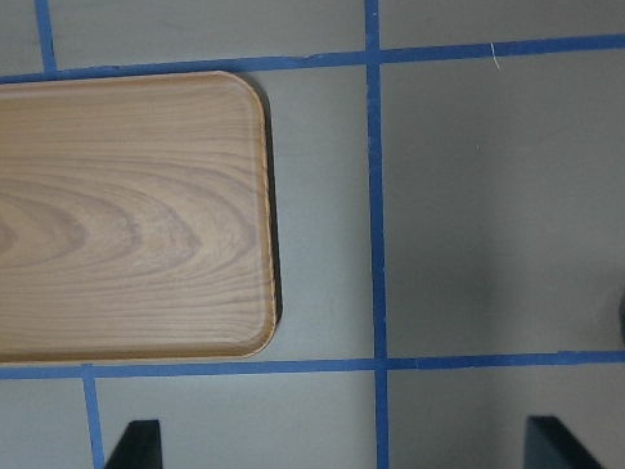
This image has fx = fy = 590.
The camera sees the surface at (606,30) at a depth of 0.425 meters.
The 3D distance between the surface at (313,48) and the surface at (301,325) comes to 0.216 meters.
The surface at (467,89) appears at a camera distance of 0.437 meters.
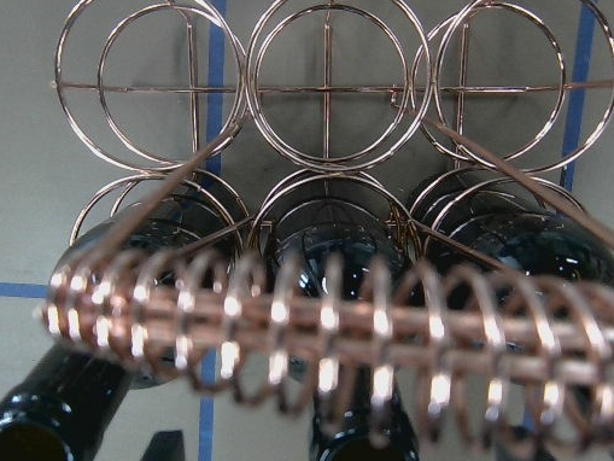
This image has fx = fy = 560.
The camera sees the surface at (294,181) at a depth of 0.363 meters.
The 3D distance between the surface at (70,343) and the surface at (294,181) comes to 0.227 meters.
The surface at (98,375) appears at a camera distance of 0.152 meters.
